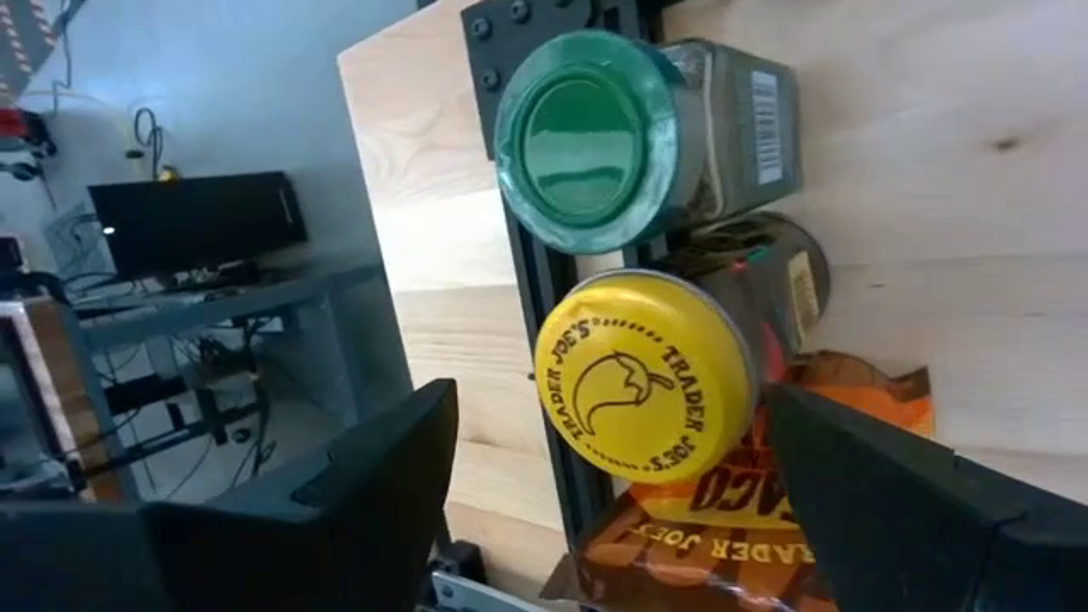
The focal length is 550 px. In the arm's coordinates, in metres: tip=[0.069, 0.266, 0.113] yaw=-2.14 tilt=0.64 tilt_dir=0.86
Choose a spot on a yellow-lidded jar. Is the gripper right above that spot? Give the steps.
Yellow-lidded jar: at (643, 378)
Spot straight below the gripper: (620, 394)
Offset right in the picture ≈ 0.005 m
Offset up in the picture ≈ 0.005 m
Picture right, in the arm's axes = (cos(yaw), sin(yaw)) = (cos(-2.14), sin(-2.14)) = (-0.539, -0.842)
Picture up, in the arm's axes = (-sin(yaw), cos(yaw)) = (0.842, -0.539)
Move = offset right × picture right + offset up × picture up = 0.005 × (-0.539, -0.842) + 0.005 × (0.842, -0.539) = (0.002, -0.007) m
Target = tip + move = (0.069, 0.266) + (0.002, -0.007) = (0.071, 0.259) m
Distance to move = √(0.002² + (-0.007)²) = 0.007 m
Lined up (within 0.02 m)? 0.007 < 0.02, so yes
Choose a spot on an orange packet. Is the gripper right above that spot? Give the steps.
Orange packet: at (774, 509)
Spot straight below the gripper: (620, 394)
Offset right in the picture ≈ 0.026 m
Offset up in the picture ≈ -0.035 m
Picture right, in the arm's axes = (cos(yaw), sin(yaw)) = (cos(-2.14), sin(-2.14)) = (-0.539, -0.842)
Picture up, in the arm's axes = (-sin(yaw), cos(yaw)) = (0.842, -0.539)
Move = offset right × picture right + offset up × picture up = 0.026 × (-0.539, -0.842) + (-0.035) × (0.842, -0.539) = (-0.043, -0.003) m
Target = tip + move = (0.069, 0.266) + (-0.043, -0.003) = (0.026, 0.263) m
Distance to move = √((-0.043)² + (-0.003)²) = 0.043 m
Lined up (within 0.02 m)? 0.043 ≥ 0.02, so no
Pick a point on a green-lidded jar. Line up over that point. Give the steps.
Green-lidded jar: at (585, 145)
Spot straight below the gripper: (620, 394)
Offset right in the picture ≈ -0.010 m
Offset up in the picture ≈ 0.051 m
Picture right, in the arm's axes = (cos(yaw), sin(yaw)) = (cos(-2.14), sin(-2.14)) = (-0.539, -0.842)
Picture up, in the arm's axes = (-sin(yaw), cos(yaw)) = (0.842, -0.539)
Move = offset right × picture right + offset up × picture up = -0.010 × (-0.539, -0.842) + 0.051 × (0.842, -0.539) = (0.048, -0.019) m
Target = tip + move = (0.069, 0.266) + (0.048, -0.019) = (0.117, 0.247) m
Distance to move = √(0.048² + (-0.019)²) = 0.052 m
Lined up already (within 0.02 m)? 0.052 ≥ 0.02, so no
